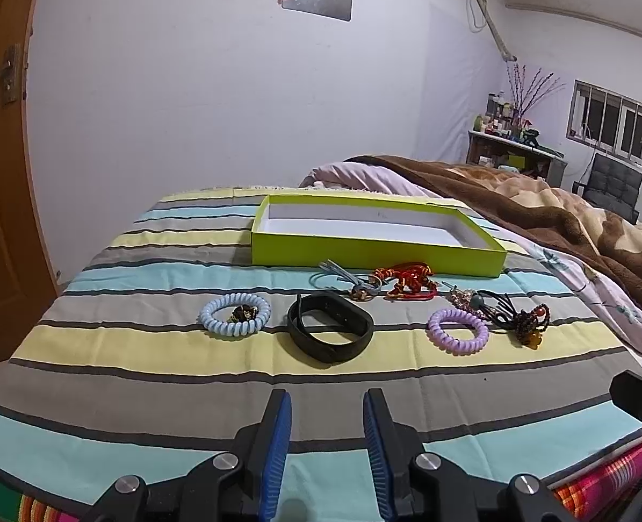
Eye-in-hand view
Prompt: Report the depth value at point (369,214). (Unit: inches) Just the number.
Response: 18.2

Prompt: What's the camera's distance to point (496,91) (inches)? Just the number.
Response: 91.1

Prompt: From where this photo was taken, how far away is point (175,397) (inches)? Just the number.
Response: 6.7

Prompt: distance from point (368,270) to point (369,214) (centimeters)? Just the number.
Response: 15.1

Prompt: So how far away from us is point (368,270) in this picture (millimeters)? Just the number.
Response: 334

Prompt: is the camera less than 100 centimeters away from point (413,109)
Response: Nope.

